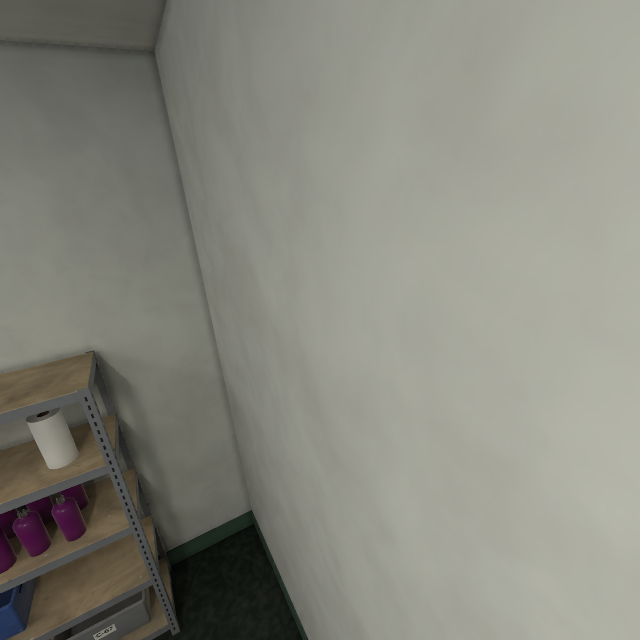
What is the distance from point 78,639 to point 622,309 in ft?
8.070

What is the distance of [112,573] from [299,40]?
226.8 cm

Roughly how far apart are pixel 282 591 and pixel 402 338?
85.82 inches

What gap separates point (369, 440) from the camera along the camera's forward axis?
0.620 m

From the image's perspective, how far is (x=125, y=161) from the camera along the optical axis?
1.511 m

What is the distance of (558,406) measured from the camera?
29.9cm

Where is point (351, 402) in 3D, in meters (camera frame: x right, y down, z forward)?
(0.058, 0.151, 0.646)

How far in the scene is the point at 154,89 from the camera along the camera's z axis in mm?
1490

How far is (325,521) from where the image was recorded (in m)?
0.969

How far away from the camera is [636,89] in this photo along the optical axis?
0.209 meters

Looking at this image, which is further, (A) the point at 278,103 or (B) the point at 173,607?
(B) the point at 173,607

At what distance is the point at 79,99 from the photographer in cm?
138.5

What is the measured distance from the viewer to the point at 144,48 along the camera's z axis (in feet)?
4.655

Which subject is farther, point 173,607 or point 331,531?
point 173,607

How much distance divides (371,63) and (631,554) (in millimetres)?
519

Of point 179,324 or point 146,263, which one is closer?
point 146,263

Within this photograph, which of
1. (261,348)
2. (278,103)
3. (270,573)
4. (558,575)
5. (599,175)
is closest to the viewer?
(599,175)

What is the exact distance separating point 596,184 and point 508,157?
0.232 feet

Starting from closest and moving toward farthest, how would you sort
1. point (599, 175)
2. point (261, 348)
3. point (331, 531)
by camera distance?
1. point (599, 175)
2. point (331, 531)
3. point (261, 348)

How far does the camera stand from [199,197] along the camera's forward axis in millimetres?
1382

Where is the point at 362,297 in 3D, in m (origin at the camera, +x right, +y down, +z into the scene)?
(0.064, -0.034, 0.526)

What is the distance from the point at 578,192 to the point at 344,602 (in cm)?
117.3

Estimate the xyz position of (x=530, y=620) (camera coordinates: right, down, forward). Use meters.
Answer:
(0.232, 0.331, 0.388)
